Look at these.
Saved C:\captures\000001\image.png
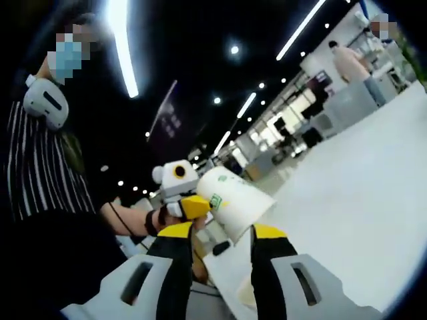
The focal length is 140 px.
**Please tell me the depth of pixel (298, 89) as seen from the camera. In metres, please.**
4.38 m

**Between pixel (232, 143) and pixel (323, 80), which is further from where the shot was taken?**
Pixel (232, 143)

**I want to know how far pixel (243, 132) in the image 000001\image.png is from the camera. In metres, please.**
5.38 m

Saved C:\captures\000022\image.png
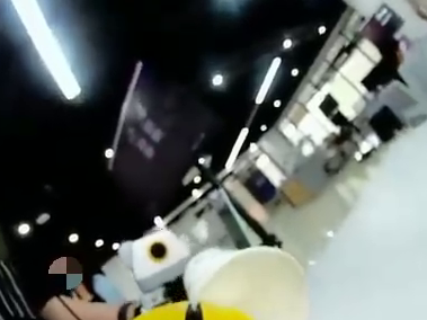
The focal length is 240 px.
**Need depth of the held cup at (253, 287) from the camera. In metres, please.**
0.11 m

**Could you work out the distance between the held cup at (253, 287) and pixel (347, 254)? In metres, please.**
0.60 m

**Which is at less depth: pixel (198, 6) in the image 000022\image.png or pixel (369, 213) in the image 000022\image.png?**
Pixel (369, 213) in the image 000022\image.png

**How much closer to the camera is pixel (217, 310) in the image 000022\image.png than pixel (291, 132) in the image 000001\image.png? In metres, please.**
4.81 m

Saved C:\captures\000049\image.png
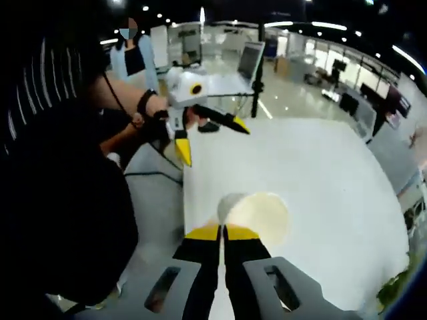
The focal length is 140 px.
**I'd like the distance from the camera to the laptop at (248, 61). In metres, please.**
0.55 m

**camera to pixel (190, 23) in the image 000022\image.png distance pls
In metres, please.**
2.42 m

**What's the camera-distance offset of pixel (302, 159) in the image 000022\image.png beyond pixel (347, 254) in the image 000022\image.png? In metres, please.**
4.67 m

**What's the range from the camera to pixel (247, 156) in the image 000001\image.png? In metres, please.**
5.37 m

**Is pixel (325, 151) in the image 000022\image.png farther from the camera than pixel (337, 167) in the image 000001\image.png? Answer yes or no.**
Yes

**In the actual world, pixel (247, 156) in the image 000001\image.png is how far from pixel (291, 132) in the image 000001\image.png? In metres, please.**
1.98 m

